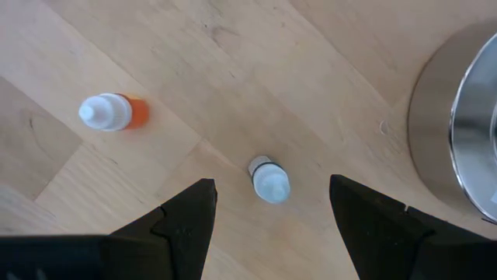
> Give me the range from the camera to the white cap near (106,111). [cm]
11 cm.
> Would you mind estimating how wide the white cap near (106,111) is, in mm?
16 mm.
